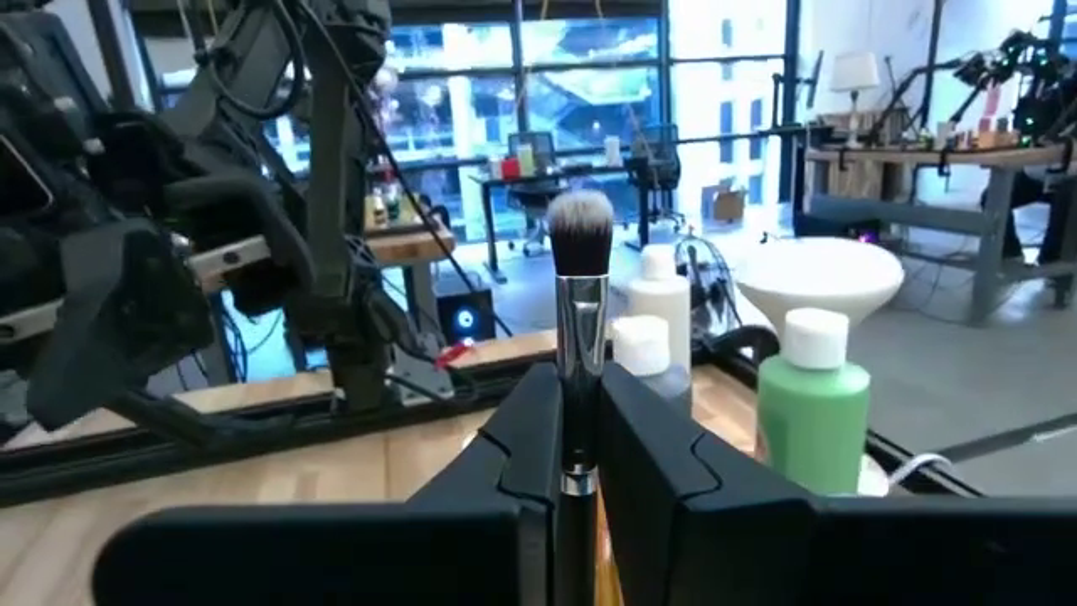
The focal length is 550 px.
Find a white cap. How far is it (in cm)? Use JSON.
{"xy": [817, 327], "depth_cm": 25.0}
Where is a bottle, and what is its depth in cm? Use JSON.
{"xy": [813, 386], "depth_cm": 24.8}
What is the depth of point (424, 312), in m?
1.736
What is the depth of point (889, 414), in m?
1.978
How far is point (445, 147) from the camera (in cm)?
450.2
